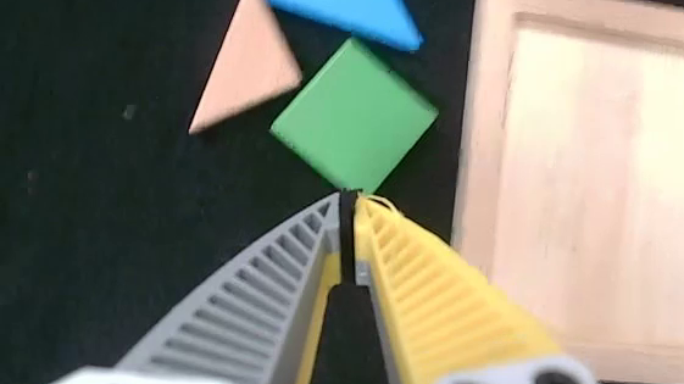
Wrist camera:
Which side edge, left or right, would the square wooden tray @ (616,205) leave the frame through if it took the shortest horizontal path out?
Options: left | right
right
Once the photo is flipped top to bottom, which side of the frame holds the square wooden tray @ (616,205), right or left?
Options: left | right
right
